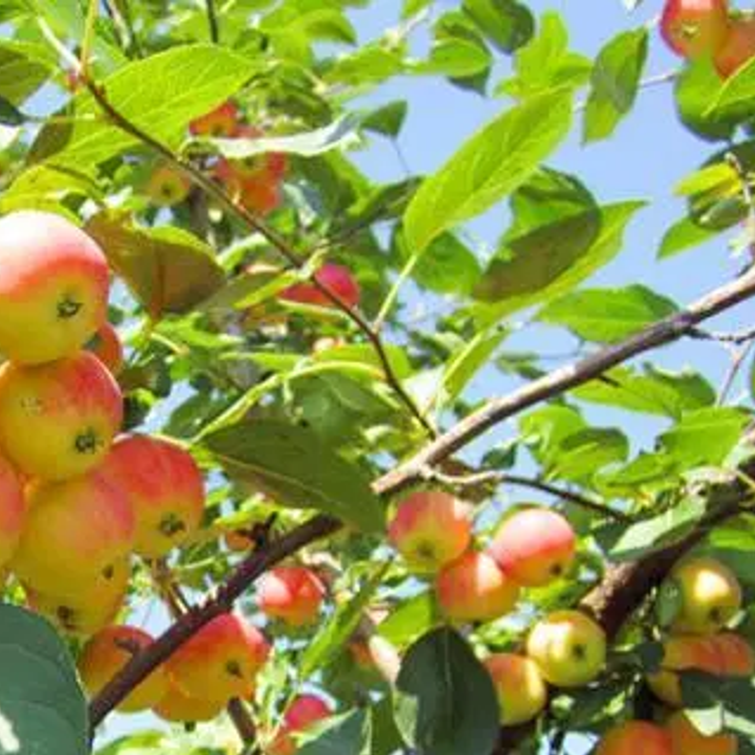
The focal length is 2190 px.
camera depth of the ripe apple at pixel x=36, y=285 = 602 millimetres.
